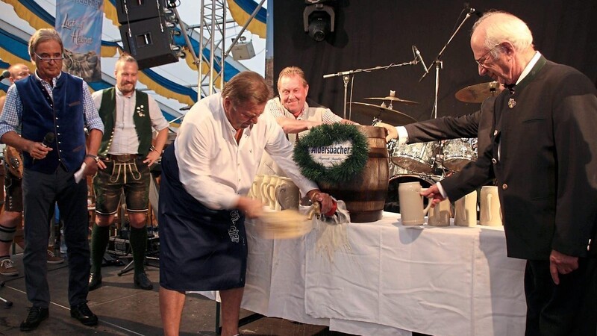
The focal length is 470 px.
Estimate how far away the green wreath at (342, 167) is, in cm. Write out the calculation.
Opposite edges: (293, 154), (368, 154)
True span ≈ 34.2 cm
Apparent span = 368 - 293 = 75 px
Distance = focal length · true span / apparent span = 470 · 34.2 / 75 = 214.3 cm
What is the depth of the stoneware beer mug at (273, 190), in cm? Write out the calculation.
Opposite edges: (274, 175), (273, 209)
True span ≈ 18.3 cm
Apparent span = √((274 - 273)² + (209 - 175)²) = 34 px
Distance = focal length · true span / apparent span = 470 · 18.3 / 34 = 253.0 cm
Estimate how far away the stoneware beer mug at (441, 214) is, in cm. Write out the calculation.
Opposite edges: (446, 198), (446, 226)
True span ≈ 12.4 cm
Apparent span = 226 - 198 = 28 px
Distance = focal length · true span / apparent span = 470 · 12.4 / 28 = 208.1 cm
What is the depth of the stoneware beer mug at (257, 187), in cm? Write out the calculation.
Opposite edges: (257, 174), (257, 198)
True span ≈ 13.6 cm
Apparent span = 198 - 174 = 24 px
Distance = focal length · true span / apparent span = 470 · 13.6 / 24 = 266.3 cm
